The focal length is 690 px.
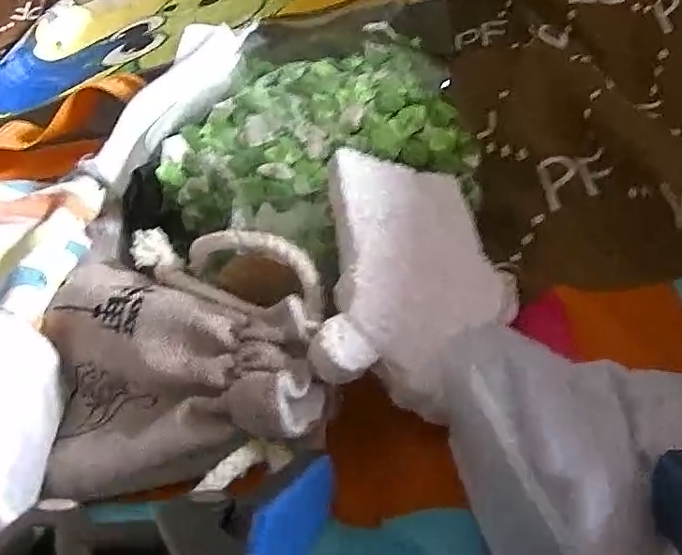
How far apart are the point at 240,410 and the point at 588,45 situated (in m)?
0.260

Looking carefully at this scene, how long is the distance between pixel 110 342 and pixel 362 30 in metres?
0.188

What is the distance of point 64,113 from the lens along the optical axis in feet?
1.081

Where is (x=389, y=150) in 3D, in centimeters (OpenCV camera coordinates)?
(1.8, -4.8, 26.1)

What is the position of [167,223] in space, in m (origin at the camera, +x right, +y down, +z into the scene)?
(-0.083, -0.025, 0.320)

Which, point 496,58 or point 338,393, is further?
point 496,58

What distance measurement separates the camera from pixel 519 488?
0.453ft

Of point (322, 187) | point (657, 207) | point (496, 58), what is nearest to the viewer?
point (657, 207)

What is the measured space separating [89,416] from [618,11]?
0.319 metres

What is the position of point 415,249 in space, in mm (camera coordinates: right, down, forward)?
(24, -9, 226)

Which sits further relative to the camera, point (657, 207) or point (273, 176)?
point (273, 176)

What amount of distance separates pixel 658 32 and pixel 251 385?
253 mm

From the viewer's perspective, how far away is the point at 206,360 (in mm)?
200

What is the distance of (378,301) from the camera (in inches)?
8.09

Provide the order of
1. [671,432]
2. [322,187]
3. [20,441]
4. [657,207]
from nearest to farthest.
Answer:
1. [671,432]
2. [20,441]
3. [657,207]
4. [322,187]

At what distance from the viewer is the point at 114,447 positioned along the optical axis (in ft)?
0.682

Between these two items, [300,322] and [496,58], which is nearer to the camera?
[300,322]

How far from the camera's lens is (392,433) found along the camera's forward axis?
0.204m

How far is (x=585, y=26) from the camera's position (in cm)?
33.2

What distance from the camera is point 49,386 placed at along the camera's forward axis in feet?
0.709

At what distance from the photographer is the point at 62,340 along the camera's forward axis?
0.227 m

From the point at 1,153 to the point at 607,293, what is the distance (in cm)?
30.4

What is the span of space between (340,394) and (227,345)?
0.037m
